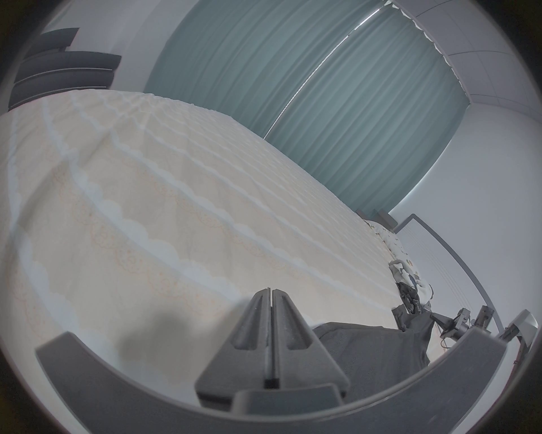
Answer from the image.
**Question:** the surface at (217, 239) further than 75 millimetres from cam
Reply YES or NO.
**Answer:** YES.

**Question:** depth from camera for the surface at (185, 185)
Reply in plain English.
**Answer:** I'd estimate 159 millimetres.

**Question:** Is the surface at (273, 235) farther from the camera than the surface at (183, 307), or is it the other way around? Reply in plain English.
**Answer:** The surface at (273, 235), by depth.

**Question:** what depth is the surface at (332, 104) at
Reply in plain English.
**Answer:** About 1095 millimetres.

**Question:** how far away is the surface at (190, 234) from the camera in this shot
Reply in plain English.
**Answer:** Roughly 121 millimetres from the viewpoint.

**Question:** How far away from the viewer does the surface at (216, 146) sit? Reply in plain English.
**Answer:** The surface at (216, 146) sits about 313 millimetres away.

